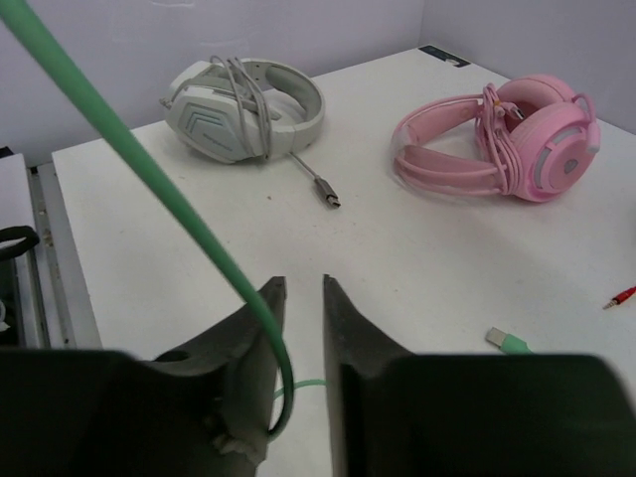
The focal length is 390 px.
Q1. What's the distance to point (x=33, y=328) from the camera position? Answer in a sentence.
A1. The range from the camera to point (x=33, y=328) is 344 mm.

Q2. distance from camera to point (x=23, y=297)? Answer in a sentence.
A2. Seen from the camera, point (x=23, y=297) lies at a depth of 369 mm.

Q3. Camera-to-point (x=490, y=396) range? Answer in a sentence.
A3. Relative to the camera, point (x=490, y=396) sits at a depth of 33 mm.

Q4. Point (x=481, y=24) closer than 900 mm to the lens?
A4. Yes

Q5. how far apart point (x=402, y=70) and point (x=490, y=396)
Answer in a sentence.
A5. The Euclidean distance from point (x=402, y=70) to point (x=490, y=396) measures 748 mm.

Q6. Find the depth of point (x=402, y=70). Answer in a sentence.
A6. From where the picture was taken, point (x=402, y=70) is about 693 mm away.

